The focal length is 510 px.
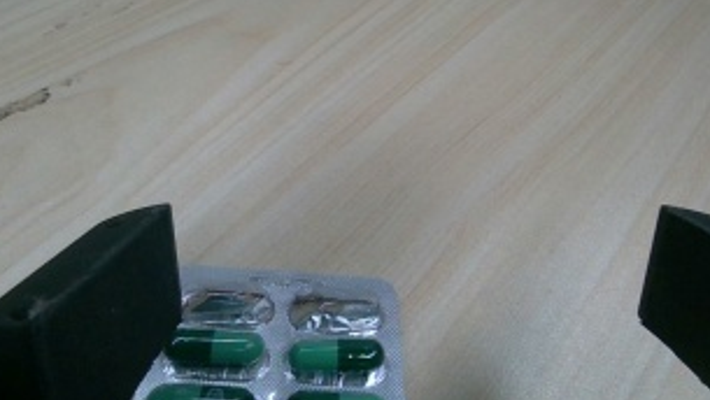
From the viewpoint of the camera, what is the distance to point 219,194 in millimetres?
142

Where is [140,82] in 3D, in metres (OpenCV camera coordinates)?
(-0.066, -0.037, 0.157)

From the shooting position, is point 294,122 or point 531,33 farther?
point 531,33

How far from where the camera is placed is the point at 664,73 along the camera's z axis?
0.190 metres

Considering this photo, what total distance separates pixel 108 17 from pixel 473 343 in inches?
6.07

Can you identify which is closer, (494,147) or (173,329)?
(173,329)

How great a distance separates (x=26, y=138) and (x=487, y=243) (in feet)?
0.440

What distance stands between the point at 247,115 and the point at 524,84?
0.319 ft

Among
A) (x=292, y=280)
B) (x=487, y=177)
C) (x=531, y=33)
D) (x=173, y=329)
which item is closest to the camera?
(x=173, y=329)

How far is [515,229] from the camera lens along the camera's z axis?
14.8cm

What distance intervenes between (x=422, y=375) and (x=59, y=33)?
0.153 m

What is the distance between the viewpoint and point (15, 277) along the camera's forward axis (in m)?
0.124

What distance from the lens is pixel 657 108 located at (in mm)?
180

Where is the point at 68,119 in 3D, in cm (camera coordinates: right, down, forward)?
(-8.3, -2.3, 14.7)

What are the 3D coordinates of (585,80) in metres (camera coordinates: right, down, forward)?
(0.085, -0.044, 0.182)

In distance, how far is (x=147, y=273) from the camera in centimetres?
8.0

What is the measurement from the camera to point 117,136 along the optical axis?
0.481ft

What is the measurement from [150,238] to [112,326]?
1.5cm

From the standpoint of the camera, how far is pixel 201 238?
5.32 inches

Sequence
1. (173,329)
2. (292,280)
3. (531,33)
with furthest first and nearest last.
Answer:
(531,33), (292,280), (173,329)

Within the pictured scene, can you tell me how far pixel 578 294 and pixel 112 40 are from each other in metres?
0.163

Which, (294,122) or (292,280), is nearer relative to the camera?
(292,280)

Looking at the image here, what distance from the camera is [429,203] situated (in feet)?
0.488
